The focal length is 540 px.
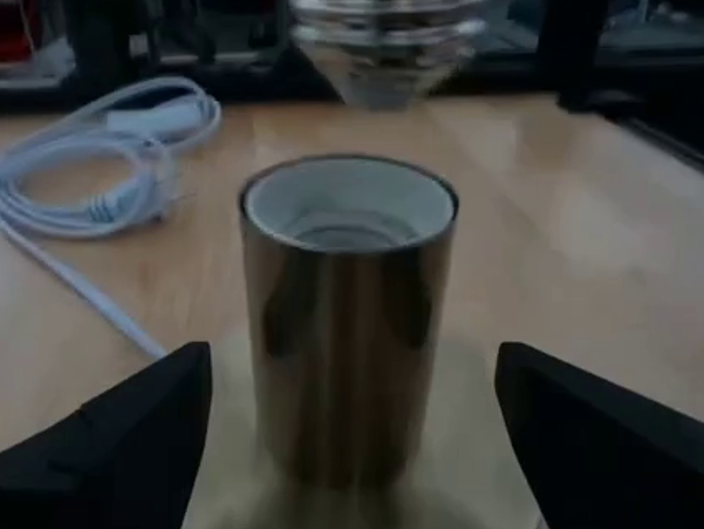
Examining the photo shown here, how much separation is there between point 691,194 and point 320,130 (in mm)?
217

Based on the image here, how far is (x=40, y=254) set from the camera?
0.711 ft

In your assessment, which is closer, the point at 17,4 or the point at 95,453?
the point at 95,453

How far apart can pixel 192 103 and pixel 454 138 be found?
175mm

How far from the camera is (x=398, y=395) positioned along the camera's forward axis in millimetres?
121

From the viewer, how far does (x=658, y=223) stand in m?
0.263

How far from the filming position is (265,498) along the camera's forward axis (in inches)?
5.16

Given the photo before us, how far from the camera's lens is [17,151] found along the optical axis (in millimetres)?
290

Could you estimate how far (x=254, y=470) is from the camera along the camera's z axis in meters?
0.138

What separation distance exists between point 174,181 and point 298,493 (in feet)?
0.646

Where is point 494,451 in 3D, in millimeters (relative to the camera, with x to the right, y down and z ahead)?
(38, 50, 147)

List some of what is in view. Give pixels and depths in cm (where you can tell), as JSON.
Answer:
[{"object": "thread", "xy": [386, 17]}, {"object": "white cord", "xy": [121, 208]}, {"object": "metal tube", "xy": [348, 342], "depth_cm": 10.7}]

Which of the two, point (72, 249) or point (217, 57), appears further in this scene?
point (217, 57)

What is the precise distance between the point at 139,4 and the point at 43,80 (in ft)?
0.306

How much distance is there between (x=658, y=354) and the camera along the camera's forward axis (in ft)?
0.603

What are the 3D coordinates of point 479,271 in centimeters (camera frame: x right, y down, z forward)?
(5.1, 0.3, 22.2)

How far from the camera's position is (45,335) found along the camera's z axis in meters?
0.179

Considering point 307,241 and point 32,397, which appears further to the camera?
point 32,397
